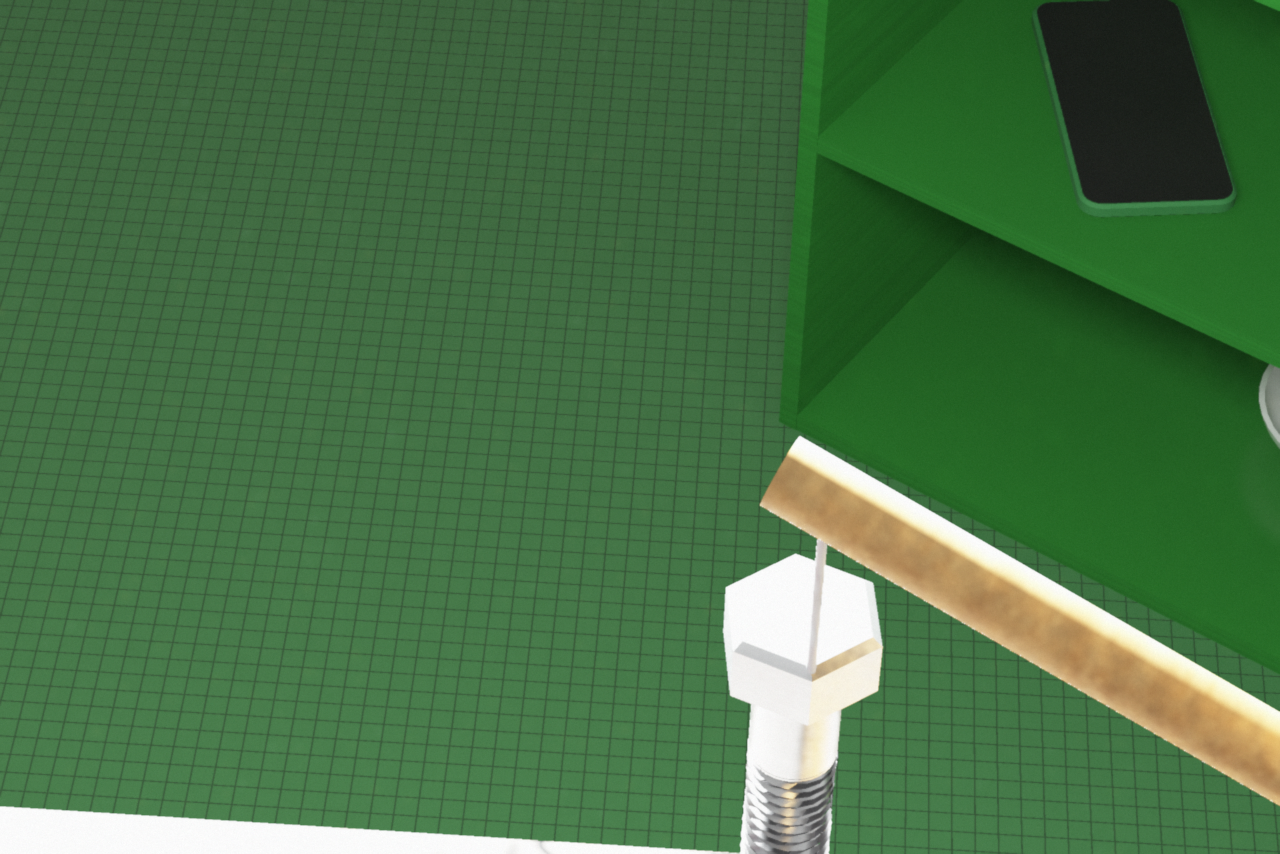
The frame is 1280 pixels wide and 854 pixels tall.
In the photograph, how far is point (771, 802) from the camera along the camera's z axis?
0.597m

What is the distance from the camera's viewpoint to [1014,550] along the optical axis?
1715 millimetres

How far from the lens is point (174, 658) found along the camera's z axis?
165.2 centimetres

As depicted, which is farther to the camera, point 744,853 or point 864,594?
point 744,853

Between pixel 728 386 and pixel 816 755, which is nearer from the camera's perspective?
pixel 816 755

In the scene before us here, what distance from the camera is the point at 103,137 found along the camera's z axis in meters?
1.926

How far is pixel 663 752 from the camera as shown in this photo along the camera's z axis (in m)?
1.617

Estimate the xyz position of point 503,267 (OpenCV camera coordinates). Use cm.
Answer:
(-7.4, -8.7, 185.6)

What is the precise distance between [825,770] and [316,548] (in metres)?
1.130

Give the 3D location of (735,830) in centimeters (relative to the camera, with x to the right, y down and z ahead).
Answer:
(4.4, 18.7, 158.5)

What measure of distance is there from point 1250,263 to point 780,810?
3.346ft

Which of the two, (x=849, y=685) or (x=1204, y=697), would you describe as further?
(x=849, y=685)

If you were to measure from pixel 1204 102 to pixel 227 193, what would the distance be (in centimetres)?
56.1

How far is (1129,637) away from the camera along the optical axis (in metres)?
0.524

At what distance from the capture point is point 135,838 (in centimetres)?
80.0

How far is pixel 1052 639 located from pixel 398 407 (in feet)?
4.164

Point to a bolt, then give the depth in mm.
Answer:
(796, 695), 566 mm

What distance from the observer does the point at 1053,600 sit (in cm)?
52.5
